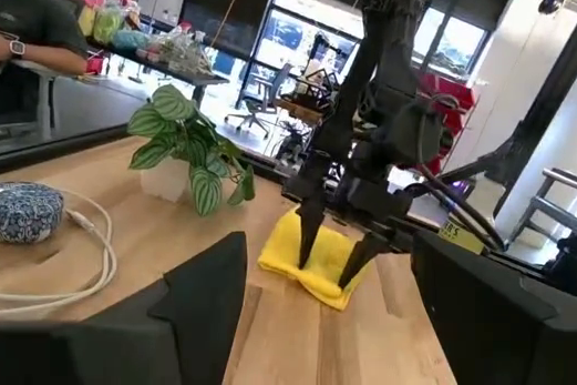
Q: Report the distance the yellow cloth located at x=318, y=275 lies ahead of the fingertips along the gripper's heading.
A: 25.5 cm
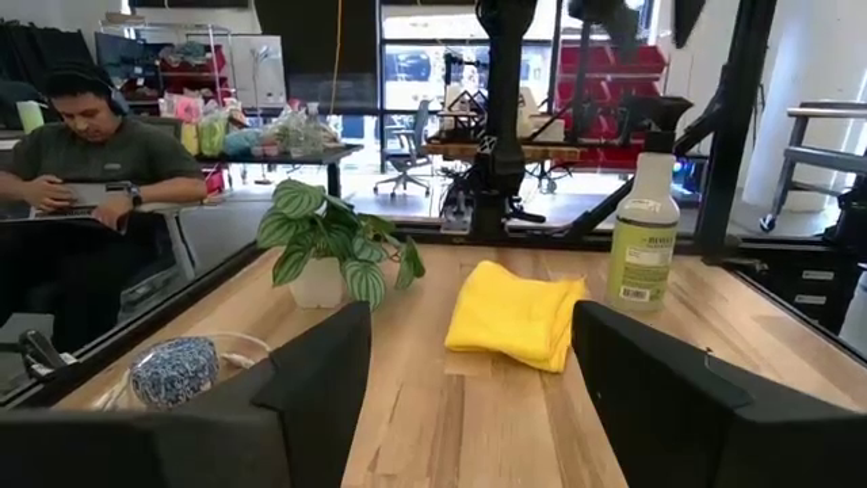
Q: Report the distance the yellow cloth located at x=512, y=311 lies ahead of the fingertips along the gripper's heading.
A: 31.5 cm
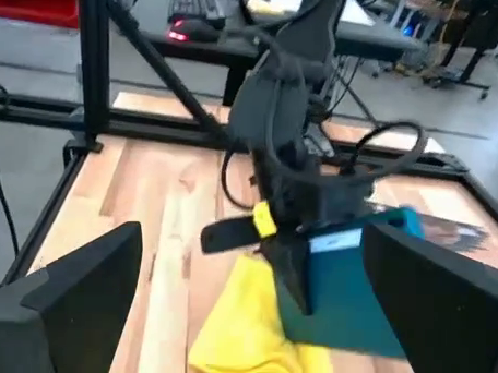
Q: Report the distance the yellow cloth located at x=241, y=345 lies ahead of the fingertips along the gripper's heading.
A: 19.2 cm
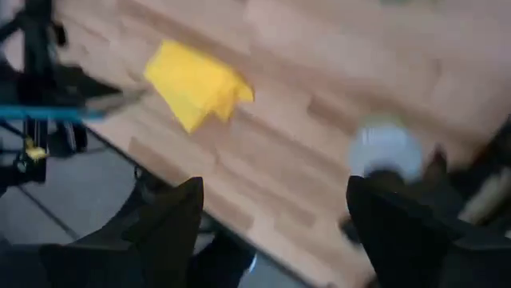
Q: Report the distance the yellow cloth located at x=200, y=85 lies ahead of the fingertips along the gripper's heading.
A: 35.8 cm
